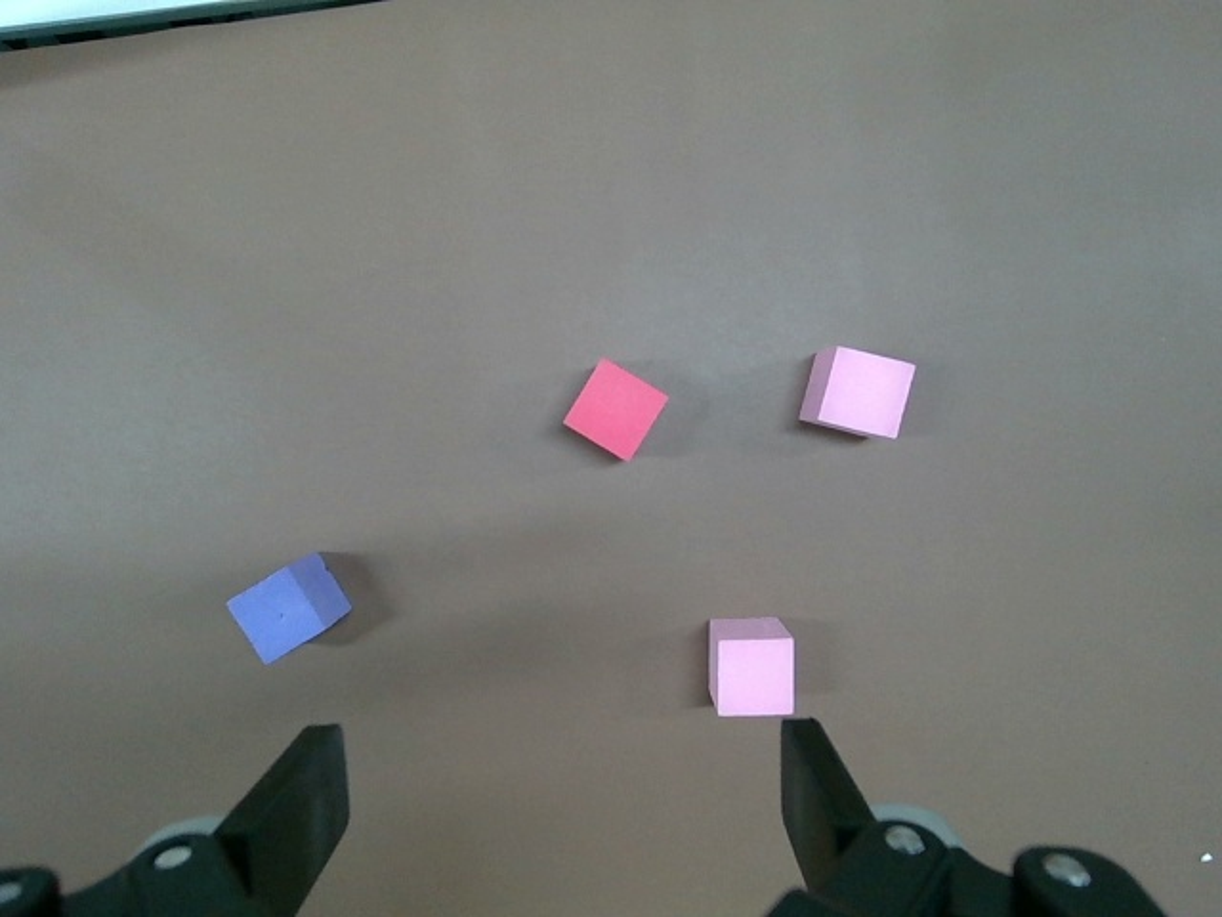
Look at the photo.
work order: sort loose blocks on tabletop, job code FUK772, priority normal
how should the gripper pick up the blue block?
turn the gripper to line up with two opposite sides of it, then close gently.
What's the camera's distance to the pink block at pixel x=753, y=667 in m?
Looks like 0.584m.
Tell me if the pink block at pixel x=753, y=667 would slide into a 0.041m opening without touching the sides.
no
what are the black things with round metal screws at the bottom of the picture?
the gripper's fingers
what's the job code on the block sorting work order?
FUK772
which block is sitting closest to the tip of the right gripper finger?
a light pink block
